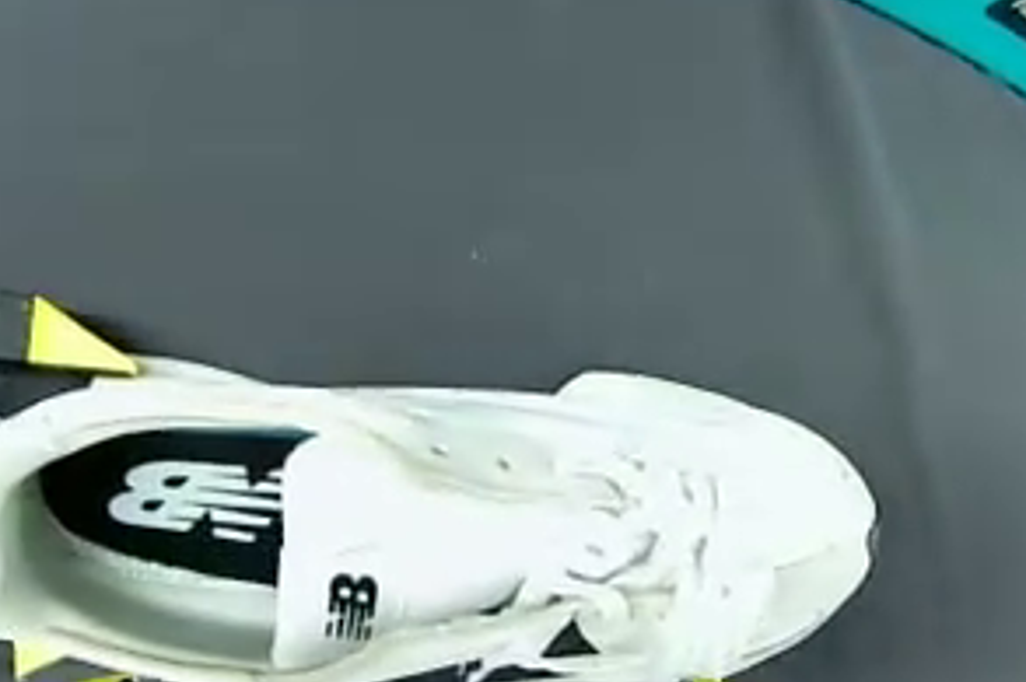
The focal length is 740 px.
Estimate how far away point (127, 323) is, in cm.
24.3
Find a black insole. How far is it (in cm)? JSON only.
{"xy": [183, 501], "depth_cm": 20.2}
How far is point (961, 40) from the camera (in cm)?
26.4
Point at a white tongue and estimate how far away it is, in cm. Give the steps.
Position in the image: (383, 547)
Edge pixels: (283, 552), (531, 567)
Span in pixels = sqrt((531 - 283)^2 + (567 - 552)^2) = 248 px
Physical span ≈ 5.6 cm
Depth = focal length * physical span / span in pixels = 740 * 5.6 / 248 = 16.7 cm
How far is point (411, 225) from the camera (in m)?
0.253
